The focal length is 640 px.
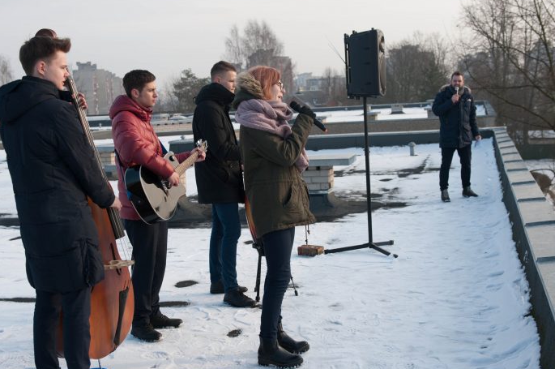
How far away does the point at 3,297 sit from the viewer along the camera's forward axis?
19.5 ft

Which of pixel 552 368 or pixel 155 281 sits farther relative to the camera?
pixel 155 281

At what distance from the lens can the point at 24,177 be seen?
124 inches

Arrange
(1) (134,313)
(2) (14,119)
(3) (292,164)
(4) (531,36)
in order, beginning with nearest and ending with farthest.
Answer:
(2) (14,119) → (3) (292,164) → (1) (134,313) → (4) (531,36)

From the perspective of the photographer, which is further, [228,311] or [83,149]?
[228,311]

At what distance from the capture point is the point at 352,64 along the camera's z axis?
6.86 meters

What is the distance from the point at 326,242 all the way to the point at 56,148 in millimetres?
4895

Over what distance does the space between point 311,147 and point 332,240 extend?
1259cm

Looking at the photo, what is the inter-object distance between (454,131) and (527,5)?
16.4 metres

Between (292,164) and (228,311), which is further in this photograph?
(228,311)

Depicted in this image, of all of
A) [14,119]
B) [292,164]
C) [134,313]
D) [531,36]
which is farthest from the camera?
[531,36]

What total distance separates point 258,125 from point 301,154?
1.25 ft

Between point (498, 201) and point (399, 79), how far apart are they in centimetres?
5623

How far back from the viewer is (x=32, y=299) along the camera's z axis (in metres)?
5.85

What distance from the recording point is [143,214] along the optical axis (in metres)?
4.22

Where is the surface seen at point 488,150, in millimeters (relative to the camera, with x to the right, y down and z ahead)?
(5281, -850, 16174)

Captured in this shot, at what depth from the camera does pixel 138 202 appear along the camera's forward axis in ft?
13.7

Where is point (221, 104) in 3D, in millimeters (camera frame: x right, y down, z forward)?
(-446, -640, 5109)

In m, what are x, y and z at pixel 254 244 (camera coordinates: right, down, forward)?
(-0.16, 0.41, 4.41)

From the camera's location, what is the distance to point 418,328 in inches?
183

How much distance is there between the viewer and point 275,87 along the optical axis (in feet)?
13.1

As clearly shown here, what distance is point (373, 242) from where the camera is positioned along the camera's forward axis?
7.28m

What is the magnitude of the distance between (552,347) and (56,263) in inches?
101
